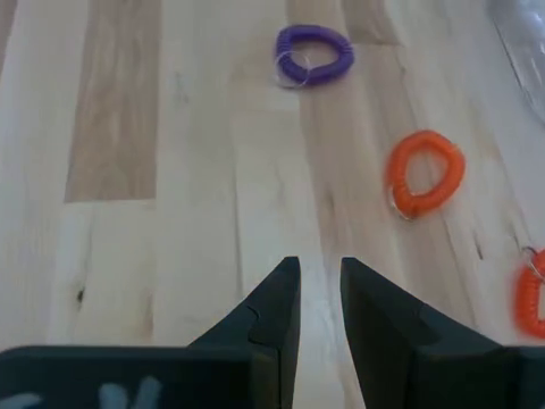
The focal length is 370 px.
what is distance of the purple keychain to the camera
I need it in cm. ~25.2 centimetres.
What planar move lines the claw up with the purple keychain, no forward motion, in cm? Left 0.3 centimetres; up 7.9 centimetres.
